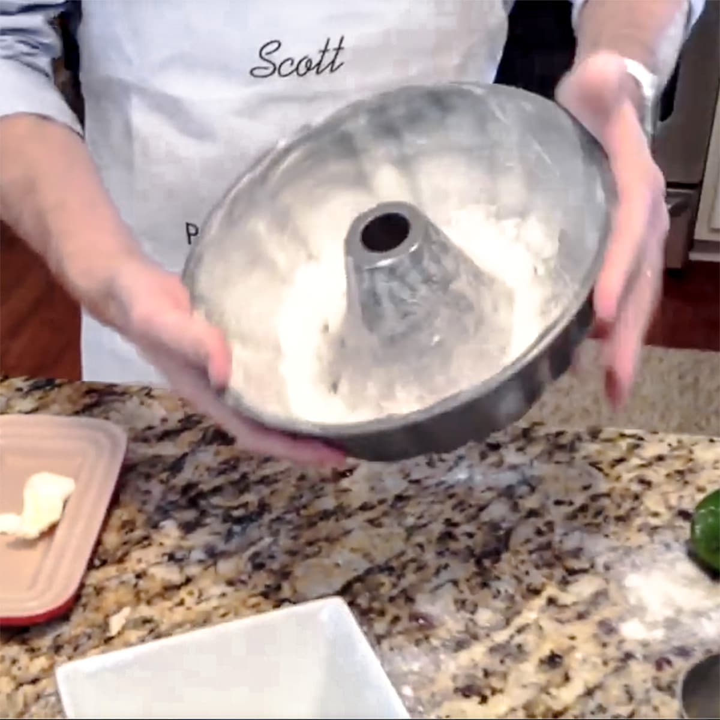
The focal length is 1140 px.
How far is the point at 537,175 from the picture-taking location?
57 cm

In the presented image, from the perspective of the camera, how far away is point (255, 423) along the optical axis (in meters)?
0.51

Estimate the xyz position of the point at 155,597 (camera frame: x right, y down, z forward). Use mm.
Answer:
(-103, 120, 575)

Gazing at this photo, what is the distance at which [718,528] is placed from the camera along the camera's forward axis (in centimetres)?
56

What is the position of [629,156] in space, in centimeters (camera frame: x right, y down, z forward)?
(12, -9, 52)

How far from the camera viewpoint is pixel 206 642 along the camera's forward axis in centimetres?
51

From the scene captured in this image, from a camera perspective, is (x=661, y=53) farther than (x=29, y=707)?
Yes

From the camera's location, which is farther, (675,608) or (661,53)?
(661,53)

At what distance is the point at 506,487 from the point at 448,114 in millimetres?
206

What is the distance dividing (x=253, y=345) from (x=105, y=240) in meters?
0.11

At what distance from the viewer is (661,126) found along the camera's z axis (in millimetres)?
1852

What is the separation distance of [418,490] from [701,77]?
1372 millimetres

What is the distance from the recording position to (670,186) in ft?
6.32

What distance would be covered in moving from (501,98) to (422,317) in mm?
121

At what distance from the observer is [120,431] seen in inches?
26.3

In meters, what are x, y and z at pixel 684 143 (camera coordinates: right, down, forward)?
(0.54, -0.36, 1.88)

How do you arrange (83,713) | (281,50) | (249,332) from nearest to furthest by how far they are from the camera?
(83,713) < (249,332) < (281,50)

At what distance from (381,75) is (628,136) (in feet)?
0.89

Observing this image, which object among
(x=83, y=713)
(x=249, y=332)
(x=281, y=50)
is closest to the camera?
(x=83, y=713)

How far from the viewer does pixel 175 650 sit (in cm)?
50

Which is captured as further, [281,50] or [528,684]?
[281,50]

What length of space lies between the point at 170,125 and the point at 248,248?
224mm

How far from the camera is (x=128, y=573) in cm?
59
